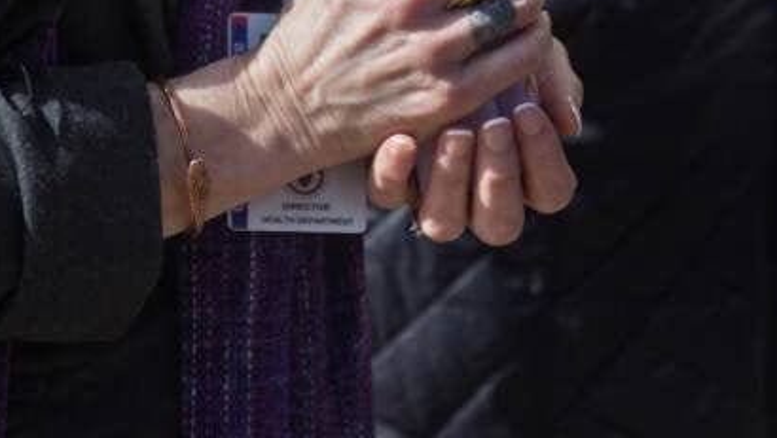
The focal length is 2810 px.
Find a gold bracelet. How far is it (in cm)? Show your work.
Location: (190, 162)
Endpoints: (165, 78), (203, 230)
Span in the image = sqrt((203 - 165)**2 + (230 - 78)**2) = 157 px
True span ~ 5.9 cm
Depth = focal length * true span / span in the image = 2810 * 5.9 / 157 = 105.6 cm
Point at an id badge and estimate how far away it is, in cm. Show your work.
Location: (307, 190)
Endpoints: (237, 14), (321, 232)
Span in the image = sqrt((321 - 237)**2 + (232 - 14)**2) = 234 px
True span ~ 9.2 cm
Depth = focal length * true span / span in the image = 2810 * 9.2 / 234 = 110.5 cm
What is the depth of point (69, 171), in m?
1.020
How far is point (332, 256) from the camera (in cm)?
115.9
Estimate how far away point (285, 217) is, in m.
1.102
